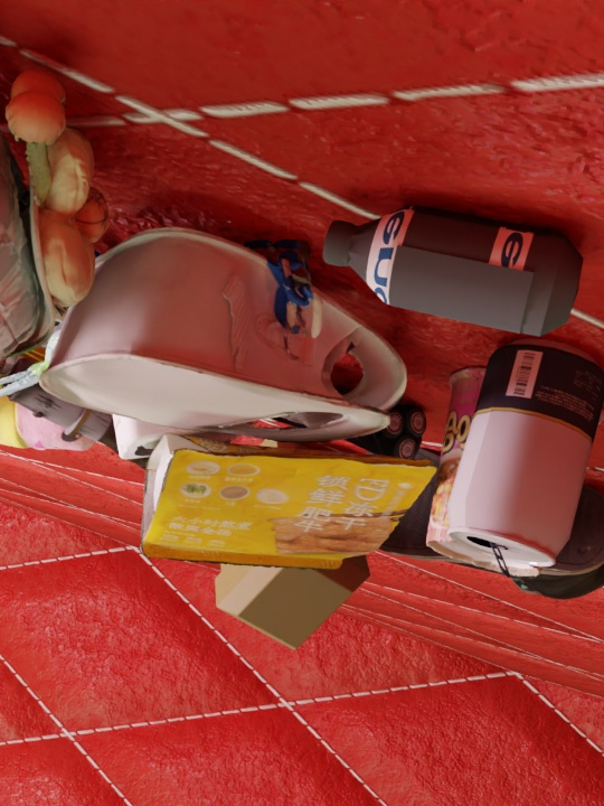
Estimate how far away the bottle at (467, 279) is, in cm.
45.8
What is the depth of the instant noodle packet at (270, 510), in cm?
70.8
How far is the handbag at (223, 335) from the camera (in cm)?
61.5
